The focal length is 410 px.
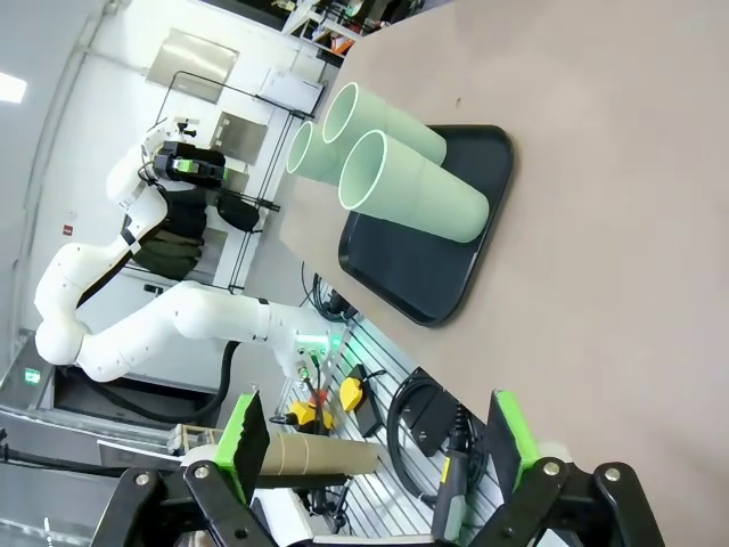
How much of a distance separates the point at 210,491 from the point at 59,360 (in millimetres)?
867

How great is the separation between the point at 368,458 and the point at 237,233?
12.722 feet

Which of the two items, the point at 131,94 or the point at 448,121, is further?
the point at 131,94

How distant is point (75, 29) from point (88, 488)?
3.87 m

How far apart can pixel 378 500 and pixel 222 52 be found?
4188mm

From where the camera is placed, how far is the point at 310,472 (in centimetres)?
67.2

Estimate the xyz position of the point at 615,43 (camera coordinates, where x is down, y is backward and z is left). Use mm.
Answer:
(-268, -336, -272)

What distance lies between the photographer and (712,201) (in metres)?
0.24

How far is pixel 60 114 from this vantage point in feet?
9.39

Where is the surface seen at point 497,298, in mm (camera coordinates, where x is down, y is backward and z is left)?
(10, -429, -140)

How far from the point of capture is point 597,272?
333 millimetres

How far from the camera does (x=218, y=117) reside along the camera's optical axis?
3.72 metres

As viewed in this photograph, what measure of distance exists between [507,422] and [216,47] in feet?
14.49

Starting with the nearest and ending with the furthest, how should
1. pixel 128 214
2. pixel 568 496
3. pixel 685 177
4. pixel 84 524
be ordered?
pixel 568 496
pixel 685 177
pixel 128 214
pixel 84 524

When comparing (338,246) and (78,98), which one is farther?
(78,98)

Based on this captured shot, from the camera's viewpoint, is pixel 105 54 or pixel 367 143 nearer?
pixel 367 143

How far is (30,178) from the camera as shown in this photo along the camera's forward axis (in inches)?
107.74

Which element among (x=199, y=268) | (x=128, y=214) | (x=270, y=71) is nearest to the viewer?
(x=128, y=214)

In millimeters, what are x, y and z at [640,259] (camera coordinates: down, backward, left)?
(-25, -297, -233)

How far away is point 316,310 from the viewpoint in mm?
1018

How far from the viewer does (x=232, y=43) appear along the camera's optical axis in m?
3.52

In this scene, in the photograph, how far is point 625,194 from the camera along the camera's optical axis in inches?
12.49

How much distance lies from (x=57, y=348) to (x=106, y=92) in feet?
11.93
